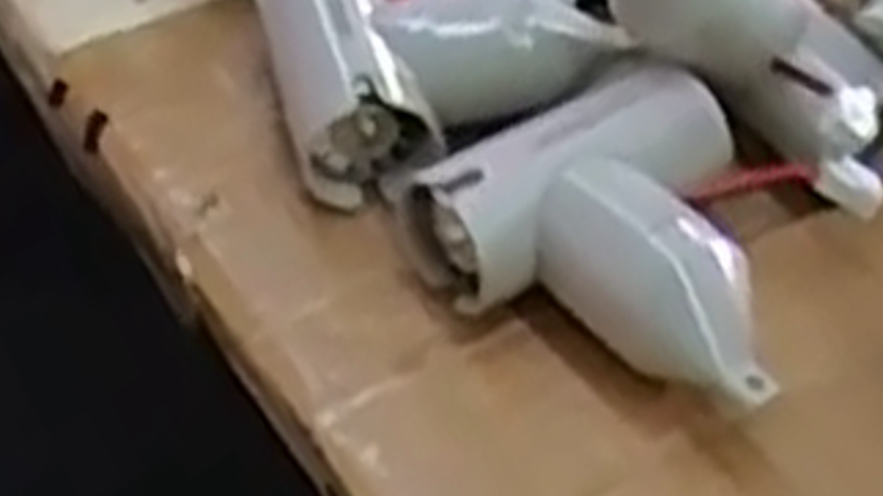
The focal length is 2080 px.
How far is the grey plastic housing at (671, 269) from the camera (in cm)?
45.5
